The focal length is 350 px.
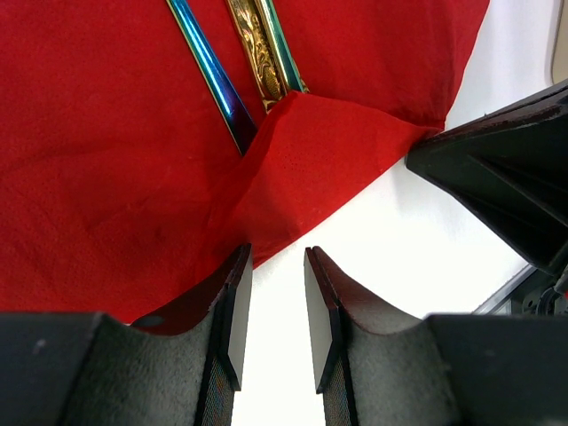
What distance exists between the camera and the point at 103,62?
10.8 centimetres

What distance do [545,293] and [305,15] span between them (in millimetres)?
314

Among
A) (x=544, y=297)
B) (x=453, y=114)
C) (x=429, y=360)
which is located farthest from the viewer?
(x=544, y=297)

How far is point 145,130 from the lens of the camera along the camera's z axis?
12.0 centimetres

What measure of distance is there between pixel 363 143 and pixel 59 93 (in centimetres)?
11.4

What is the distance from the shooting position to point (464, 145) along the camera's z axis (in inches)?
5.83

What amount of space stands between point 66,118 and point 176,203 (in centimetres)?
4.5

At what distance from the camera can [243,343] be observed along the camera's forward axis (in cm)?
12.3

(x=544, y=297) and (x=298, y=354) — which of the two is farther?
(x=544, y=297)

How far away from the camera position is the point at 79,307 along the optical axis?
128 millimetres

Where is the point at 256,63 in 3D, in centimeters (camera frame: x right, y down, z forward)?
(-1.1, -5.6, 12.8)

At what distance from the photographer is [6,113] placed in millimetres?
100

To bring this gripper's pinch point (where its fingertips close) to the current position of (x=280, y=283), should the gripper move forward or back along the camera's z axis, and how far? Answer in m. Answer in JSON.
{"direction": "forward", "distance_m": 0.022}

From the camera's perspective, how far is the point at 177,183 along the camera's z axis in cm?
13.1

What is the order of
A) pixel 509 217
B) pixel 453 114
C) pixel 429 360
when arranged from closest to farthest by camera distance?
pixel 429 360, pixel 509 217, pixel 453 114

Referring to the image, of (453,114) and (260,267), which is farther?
(453,114)

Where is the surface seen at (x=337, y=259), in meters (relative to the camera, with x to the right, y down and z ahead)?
(0.028, 0.024, 0.184)

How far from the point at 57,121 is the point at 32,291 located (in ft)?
0.194

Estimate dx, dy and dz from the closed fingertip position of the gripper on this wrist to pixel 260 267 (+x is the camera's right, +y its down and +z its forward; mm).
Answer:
(-8, 6, 13)

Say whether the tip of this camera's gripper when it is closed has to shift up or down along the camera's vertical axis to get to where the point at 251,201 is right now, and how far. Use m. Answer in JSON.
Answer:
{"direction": "up", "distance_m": 0.023}

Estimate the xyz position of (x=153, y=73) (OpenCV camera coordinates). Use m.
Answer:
(-0.044, -0.047, 0.115)

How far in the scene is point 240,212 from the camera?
0.137 m

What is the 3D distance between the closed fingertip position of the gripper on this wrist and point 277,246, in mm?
10

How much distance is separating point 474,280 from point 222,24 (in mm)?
241

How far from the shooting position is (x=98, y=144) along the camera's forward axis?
114 millimetres

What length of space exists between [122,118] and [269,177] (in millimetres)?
54

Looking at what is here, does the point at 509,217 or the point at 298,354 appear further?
the point at 298,354
